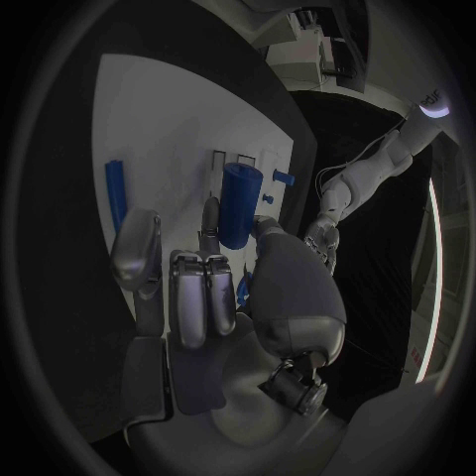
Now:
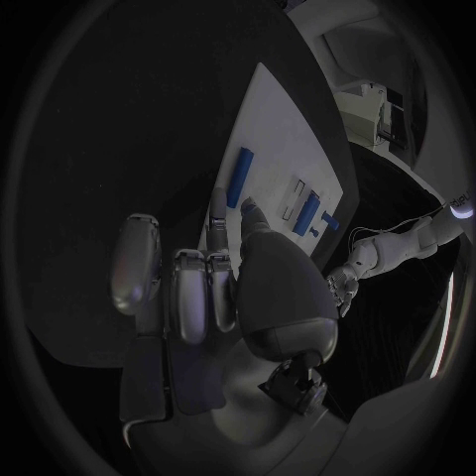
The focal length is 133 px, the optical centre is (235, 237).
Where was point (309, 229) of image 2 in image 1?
[262, 198]
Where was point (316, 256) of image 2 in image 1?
[285, 220]
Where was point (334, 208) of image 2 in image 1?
[288, 162]
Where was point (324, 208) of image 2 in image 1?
[273, 167]
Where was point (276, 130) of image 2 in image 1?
[157, 109]
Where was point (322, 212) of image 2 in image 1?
[272, 173]
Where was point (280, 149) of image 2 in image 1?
[172, 128]
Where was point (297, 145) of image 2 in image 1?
[200, 110]
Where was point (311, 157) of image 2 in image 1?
[230, 115]
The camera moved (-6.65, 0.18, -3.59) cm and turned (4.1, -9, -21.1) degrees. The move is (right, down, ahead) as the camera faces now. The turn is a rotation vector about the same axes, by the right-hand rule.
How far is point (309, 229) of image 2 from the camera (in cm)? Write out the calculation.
Match in image 1: (262, 198)
Lens distortion: too large to triangulate
Estimated depth ≈ 28.2 cm
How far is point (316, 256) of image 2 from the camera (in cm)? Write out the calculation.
Match in image 1: (285, 220)
Lens distortion: too large to triangulate
Estimated depth ≈ 44.5 cm
